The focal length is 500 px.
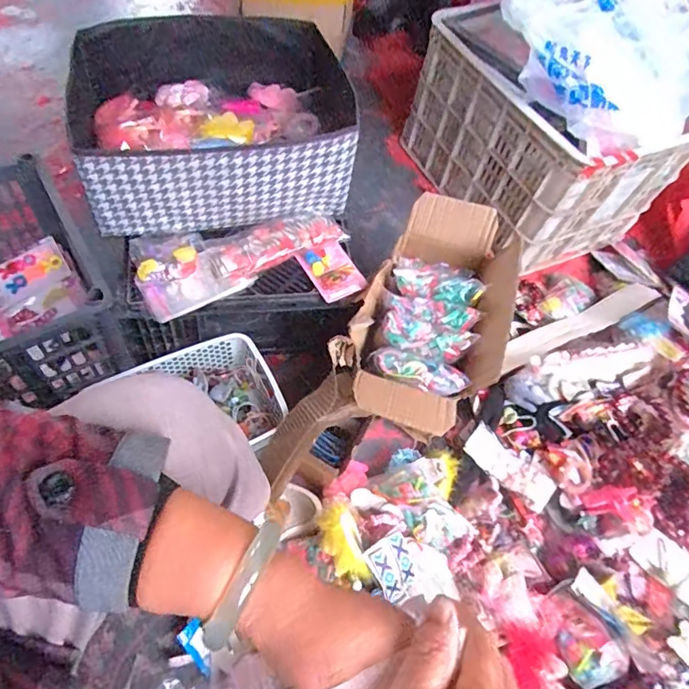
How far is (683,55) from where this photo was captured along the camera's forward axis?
3.112ft

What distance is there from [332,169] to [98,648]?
2.489 ft

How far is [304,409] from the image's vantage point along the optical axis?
751 mm

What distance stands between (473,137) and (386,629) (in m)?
1.030

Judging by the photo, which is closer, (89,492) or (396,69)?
(89,492)

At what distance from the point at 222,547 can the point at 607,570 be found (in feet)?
2.293

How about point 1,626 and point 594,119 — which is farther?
point 594,119

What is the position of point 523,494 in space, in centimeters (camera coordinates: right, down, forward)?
(27.1, 23.2, 81.6)

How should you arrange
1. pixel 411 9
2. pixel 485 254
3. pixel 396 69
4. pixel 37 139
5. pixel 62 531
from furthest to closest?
pixel 396 69, pixel 411 9, pixel 37 139, pixel 485 254, pixel 62 531

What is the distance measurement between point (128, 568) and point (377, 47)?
158.2cm

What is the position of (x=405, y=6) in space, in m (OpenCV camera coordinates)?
(0.157, -0.915, 1.381)

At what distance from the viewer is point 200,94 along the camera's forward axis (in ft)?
2.811

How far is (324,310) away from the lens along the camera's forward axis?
2.657ft

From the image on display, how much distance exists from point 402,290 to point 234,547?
1.899 feet

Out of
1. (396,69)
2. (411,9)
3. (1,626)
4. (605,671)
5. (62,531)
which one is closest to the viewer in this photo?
(62,531)

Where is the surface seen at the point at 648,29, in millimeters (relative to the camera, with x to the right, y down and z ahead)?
(517, -543, 927)

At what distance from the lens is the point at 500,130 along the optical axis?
1.005m

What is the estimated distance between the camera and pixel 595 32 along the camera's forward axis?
89.3 cm

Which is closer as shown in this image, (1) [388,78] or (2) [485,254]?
(2) [485,254]

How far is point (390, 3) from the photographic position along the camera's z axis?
1.361 metres

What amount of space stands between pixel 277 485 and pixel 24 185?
648 mm

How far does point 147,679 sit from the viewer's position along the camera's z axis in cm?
65.3

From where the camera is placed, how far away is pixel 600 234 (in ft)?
3.806
